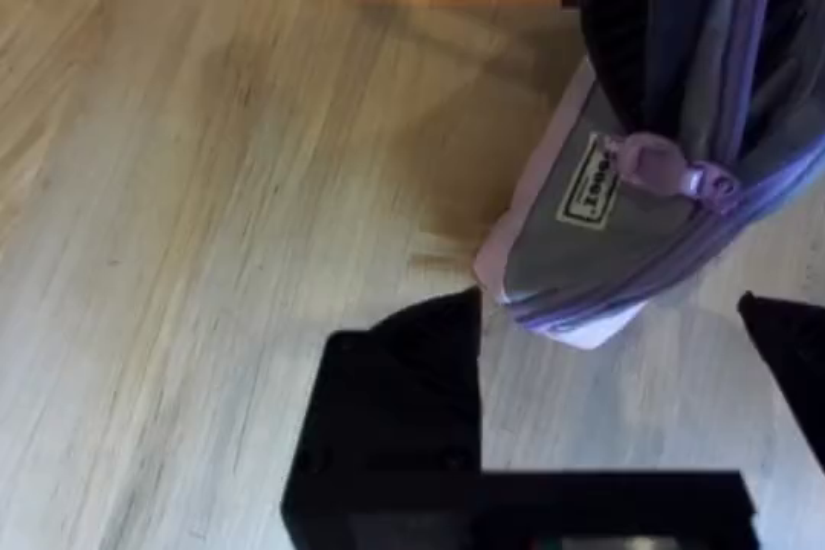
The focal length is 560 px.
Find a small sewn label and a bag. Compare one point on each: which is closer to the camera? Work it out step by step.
Small sewn label: at (592, 190), depth: about 20.6 cm
Bag: at (724, 90), depth: about 17.8 cm
Comparison: 17.8 < 20.6
Closer to the camera: bag
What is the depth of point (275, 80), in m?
0.280
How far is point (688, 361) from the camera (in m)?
0.262
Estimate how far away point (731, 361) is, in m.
0.262
